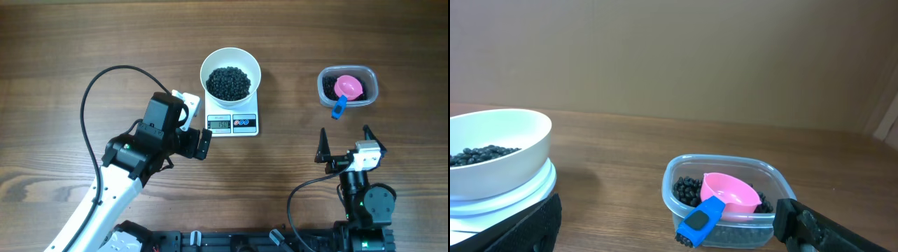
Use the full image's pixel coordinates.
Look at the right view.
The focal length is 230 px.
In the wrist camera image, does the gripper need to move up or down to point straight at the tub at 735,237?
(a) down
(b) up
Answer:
(a)
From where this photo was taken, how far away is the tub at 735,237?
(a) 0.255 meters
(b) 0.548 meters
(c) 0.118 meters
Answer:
(a)
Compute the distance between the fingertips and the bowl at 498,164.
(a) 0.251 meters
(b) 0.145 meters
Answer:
(a)
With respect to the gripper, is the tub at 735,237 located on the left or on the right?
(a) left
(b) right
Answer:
(b)
